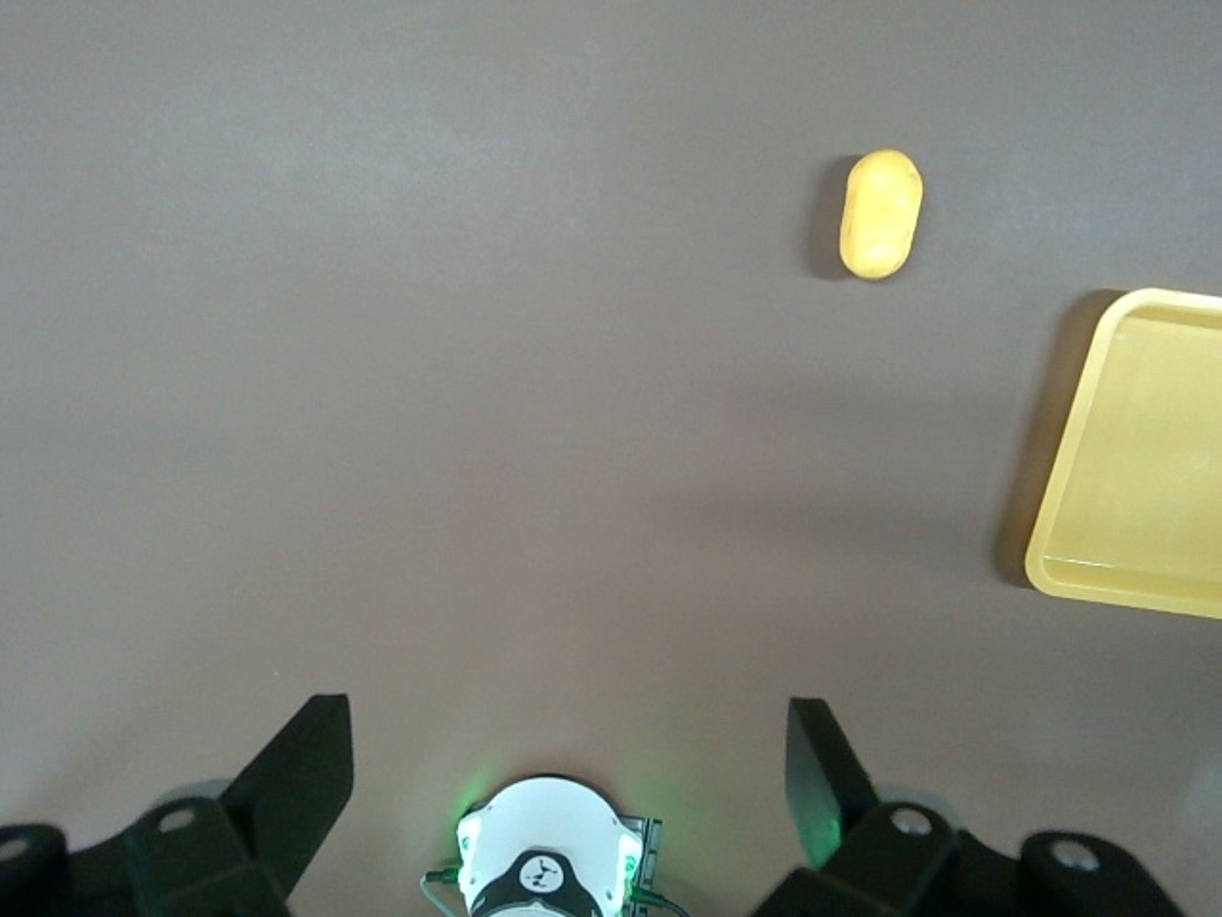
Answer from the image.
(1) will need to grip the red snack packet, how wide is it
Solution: I can't answer that: there isn't a red snack packet in the photo.
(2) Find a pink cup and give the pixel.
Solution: I can't tell, because I don't see any pink cup.
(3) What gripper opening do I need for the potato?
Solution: 5.4 centimeters
